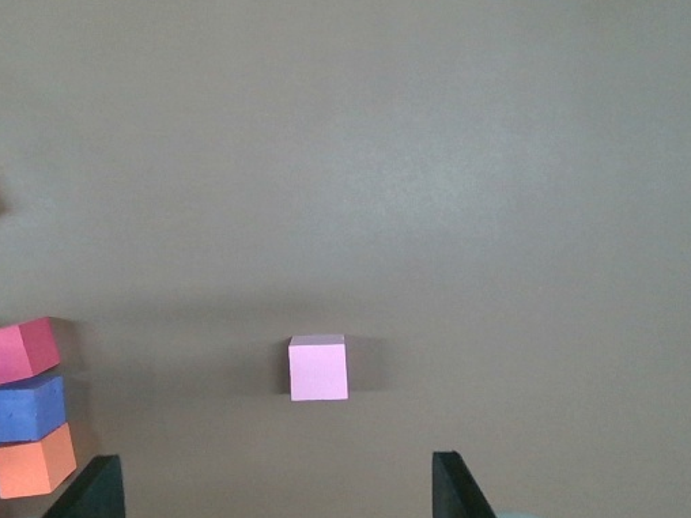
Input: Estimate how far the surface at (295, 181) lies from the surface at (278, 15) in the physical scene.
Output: 18.7 cm
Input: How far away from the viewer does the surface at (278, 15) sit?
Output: 59.2 cm
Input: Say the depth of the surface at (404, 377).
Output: 61.6 cm
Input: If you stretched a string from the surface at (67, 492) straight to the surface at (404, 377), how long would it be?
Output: 51.9 cm
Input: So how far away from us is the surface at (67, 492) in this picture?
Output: 12.1 cm
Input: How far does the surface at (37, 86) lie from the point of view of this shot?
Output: 59.4 cm
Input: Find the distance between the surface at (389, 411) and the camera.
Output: 61.8 cm
